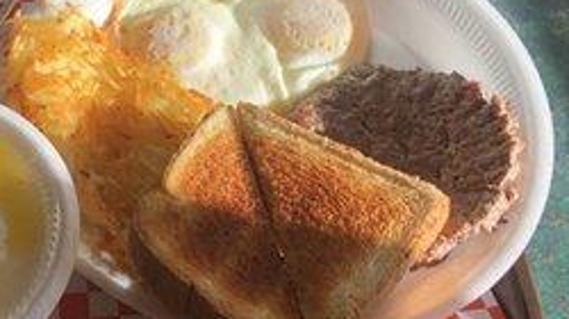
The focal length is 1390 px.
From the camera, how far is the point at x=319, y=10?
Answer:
68.2 centimetres
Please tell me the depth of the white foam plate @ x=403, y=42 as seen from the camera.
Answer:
69.4 centimetres
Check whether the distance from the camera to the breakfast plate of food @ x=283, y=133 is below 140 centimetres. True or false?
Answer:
true
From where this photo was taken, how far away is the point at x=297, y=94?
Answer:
67.2 centimetres
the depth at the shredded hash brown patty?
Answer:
65.5 centimetres
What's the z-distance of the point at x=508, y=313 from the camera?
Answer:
58.5 centimetres
